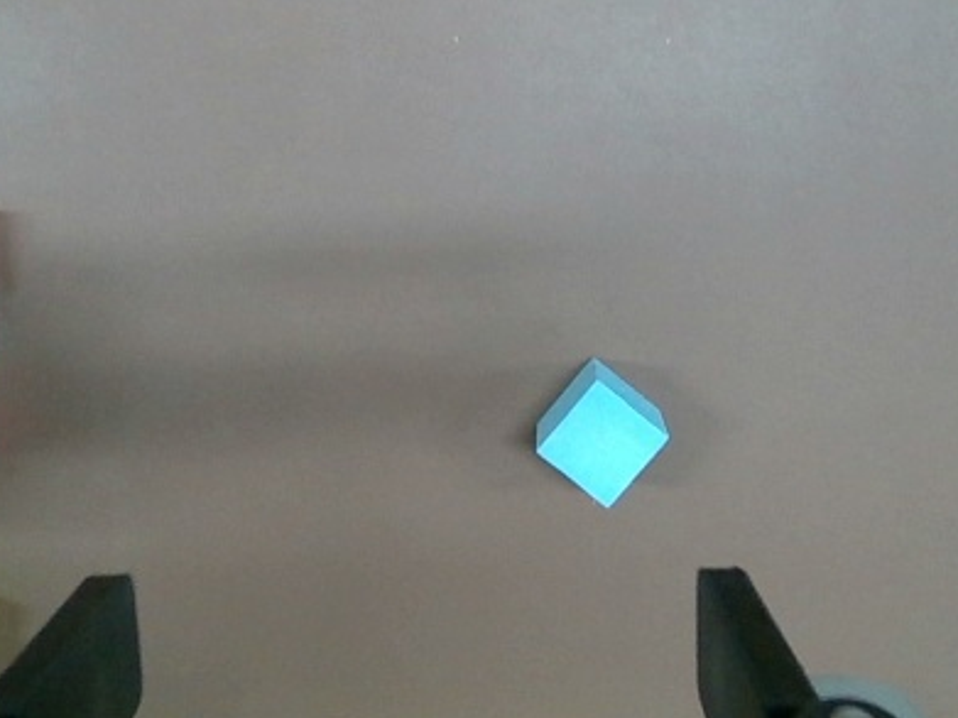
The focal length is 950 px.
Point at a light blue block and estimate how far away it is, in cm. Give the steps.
Location: (601, 434)
Edge pixels: (566, 474), (636, 392)
Span in the image = √((636 - 566)² + (474 - 392)²) = 108 px
True span ≈ 6.8 cm
Distance = focal length · true span / span in the image = 950 · 6.8 / 108 = 59.8 cm
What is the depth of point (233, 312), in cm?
65.6
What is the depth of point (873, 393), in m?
0.630
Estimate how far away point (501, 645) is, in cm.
67.1
